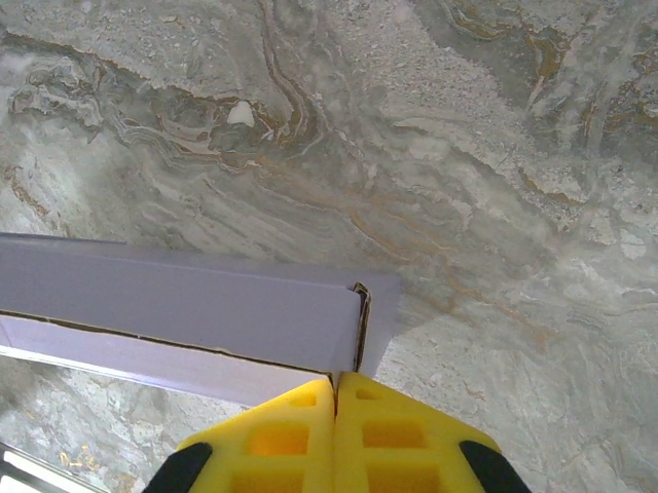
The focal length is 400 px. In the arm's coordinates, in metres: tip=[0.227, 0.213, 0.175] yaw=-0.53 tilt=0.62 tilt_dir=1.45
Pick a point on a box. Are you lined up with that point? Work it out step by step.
Box: at (241, 331)
Where the gripper would land, going straight down: (405, 333)
Error right in the image ≈ -0.026 m
Error up in the image ≈ 0.015 m
Image right, in the arm's axes = (cos(yaw), sin(yaw)) = (cos(-0.53), sin(-0.53)) = (0.863, -0.506)
Image up, in the arm's axes = (-sin(yaw), cos(yaw)) = (0.506, 0.863)
Move = error right · image right + error up · image up = -0.026 · (0.863, -0.506) + 0.015 · (0.506, 0.863) = (-0.015, 0.026) m
New position = tip + move = (0.227, 0.213) + (-0.015, 0.026) = (0.212, 0.239) m
Distance to move = √((-0.015)² + 0.026²) = 0.030 m
Lined up (within 0.02 m)? 0.030 ≥ 0.02, so no
